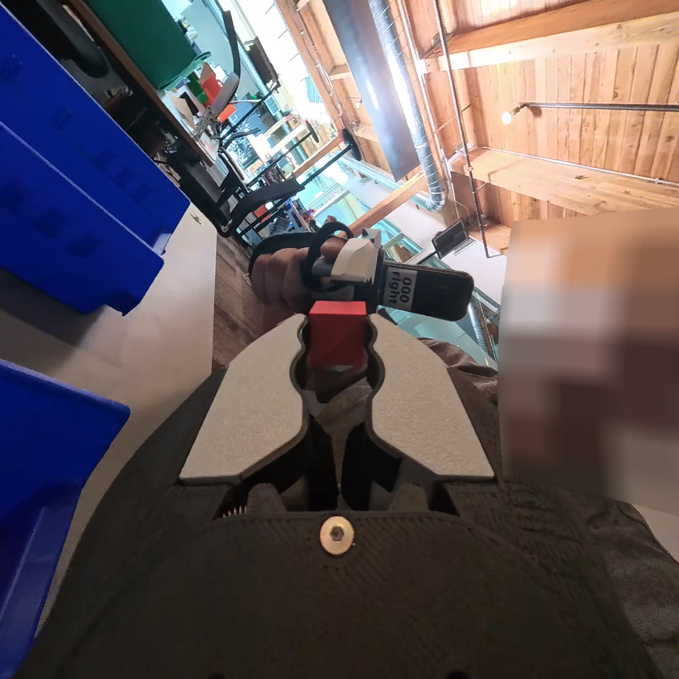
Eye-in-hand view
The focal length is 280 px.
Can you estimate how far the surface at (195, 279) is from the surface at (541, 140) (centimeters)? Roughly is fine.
398

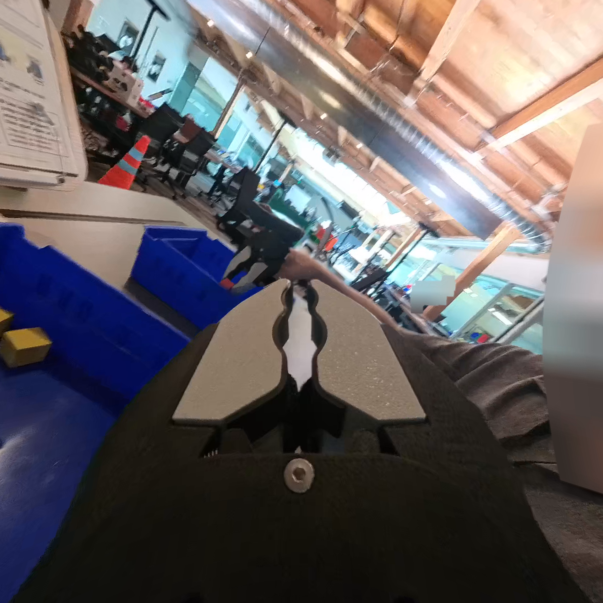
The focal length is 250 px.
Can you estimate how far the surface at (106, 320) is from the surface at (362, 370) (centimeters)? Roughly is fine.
29

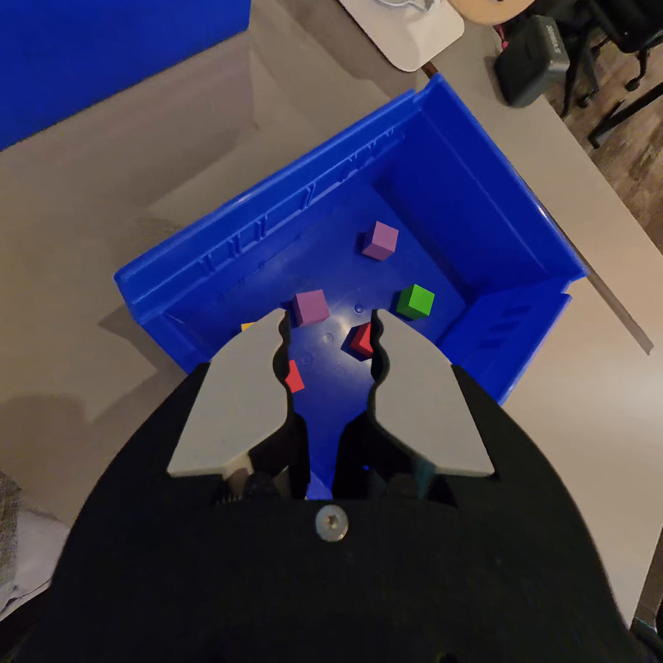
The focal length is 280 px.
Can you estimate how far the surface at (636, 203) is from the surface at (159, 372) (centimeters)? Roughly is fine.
265

